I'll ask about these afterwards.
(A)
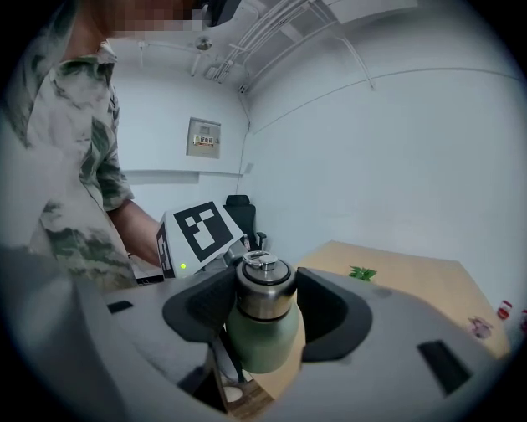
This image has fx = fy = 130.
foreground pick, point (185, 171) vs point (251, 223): point (185, 171)
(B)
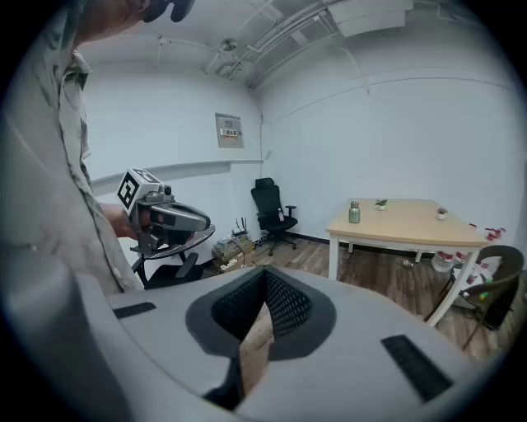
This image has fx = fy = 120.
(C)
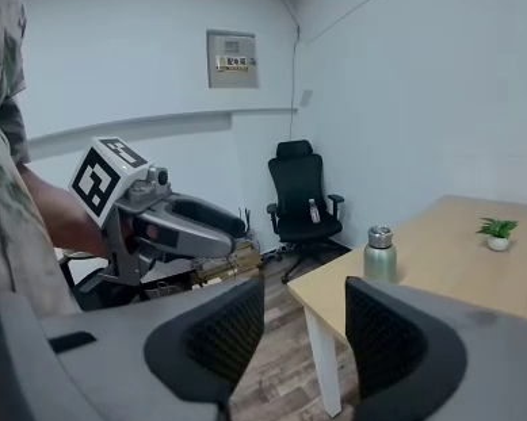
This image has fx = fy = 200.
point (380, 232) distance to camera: 1.4 ft
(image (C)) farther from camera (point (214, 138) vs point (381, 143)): point (214, 138)
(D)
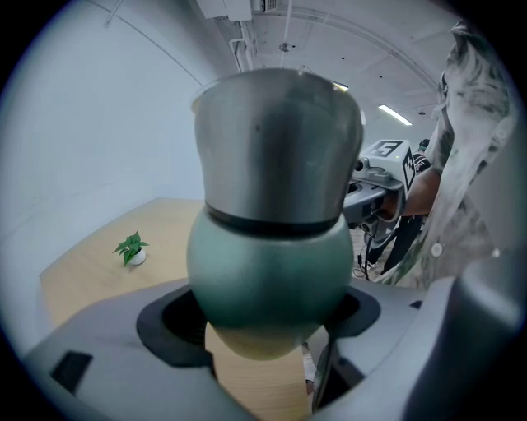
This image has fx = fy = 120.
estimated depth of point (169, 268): 1.1 ft
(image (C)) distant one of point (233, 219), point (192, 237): point (233, 219)
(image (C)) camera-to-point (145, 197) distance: 0.7 ft
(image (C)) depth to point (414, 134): 3.5 ft
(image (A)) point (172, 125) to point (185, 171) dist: 2.5 ft
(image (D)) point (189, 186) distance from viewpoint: 4.8 ft
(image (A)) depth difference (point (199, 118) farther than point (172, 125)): 0.7 ft
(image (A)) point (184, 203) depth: 5.9 ft
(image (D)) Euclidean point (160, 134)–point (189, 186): 2.3 ft
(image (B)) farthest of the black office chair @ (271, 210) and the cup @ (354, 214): the black office chair
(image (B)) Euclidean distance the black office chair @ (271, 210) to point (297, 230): 2.2 ft
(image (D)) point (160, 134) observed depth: 2.9 ft
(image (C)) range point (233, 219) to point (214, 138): 6.4 ft
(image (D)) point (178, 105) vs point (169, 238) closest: point (169, 238)
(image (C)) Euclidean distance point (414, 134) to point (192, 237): 4.8 ft
